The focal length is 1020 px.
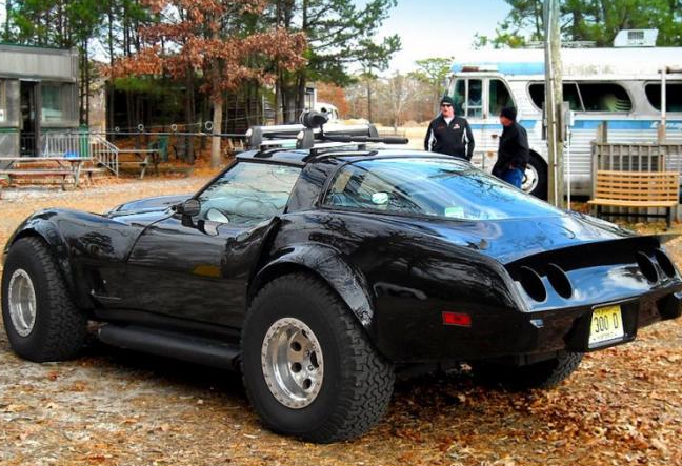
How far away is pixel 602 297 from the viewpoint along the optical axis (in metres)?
4.71

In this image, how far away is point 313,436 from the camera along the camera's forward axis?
4875 mm

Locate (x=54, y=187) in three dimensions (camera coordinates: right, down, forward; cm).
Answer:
(-673, -106, 2401)

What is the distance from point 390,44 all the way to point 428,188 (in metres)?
31.0

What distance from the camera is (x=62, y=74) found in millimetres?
29560

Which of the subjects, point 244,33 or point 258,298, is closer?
point 258,298

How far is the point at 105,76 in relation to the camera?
30371mm

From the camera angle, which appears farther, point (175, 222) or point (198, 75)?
point (198, 75)

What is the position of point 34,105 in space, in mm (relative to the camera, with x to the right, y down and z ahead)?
(-8743, -3629, 29160)

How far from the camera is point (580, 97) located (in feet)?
64.0

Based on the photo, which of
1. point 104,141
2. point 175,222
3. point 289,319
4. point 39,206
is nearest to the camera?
point 289,319

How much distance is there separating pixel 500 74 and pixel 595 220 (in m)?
14.4

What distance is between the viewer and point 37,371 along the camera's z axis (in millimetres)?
6367

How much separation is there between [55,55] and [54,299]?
2451 cm

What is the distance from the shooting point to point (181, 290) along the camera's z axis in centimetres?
577

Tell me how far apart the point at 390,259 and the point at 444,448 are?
0.95 metres

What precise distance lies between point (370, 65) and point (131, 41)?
942 cm

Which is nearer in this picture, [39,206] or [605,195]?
[605,195]

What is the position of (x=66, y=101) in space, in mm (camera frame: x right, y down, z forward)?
(-8132, -3902, 30345)

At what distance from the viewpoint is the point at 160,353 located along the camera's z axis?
5810 millimetres

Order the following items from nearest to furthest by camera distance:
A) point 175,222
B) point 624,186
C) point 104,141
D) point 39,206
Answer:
1. point 175,222
2. point 624,186
3. point 39,206
4. point 104,141

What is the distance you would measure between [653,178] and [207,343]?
37.3 ft

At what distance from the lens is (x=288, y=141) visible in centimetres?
666
